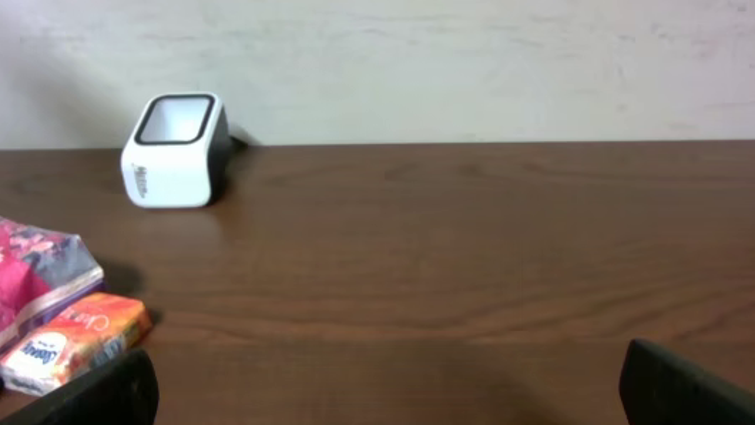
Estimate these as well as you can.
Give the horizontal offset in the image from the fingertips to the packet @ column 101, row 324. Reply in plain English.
The left-right offset of the packet @ column 101, row 324 with respect to the end effector is 0.181 metres left.
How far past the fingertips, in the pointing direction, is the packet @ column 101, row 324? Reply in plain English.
Counting only the direction the gripper points, the packet @ column 101, row 324 is ahead of the jaw tips by 0.169 metres.
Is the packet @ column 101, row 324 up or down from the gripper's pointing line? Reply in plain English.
In the tool frame, pointing straight at the packet @ column 101, row 324 requires the gripper to move down.
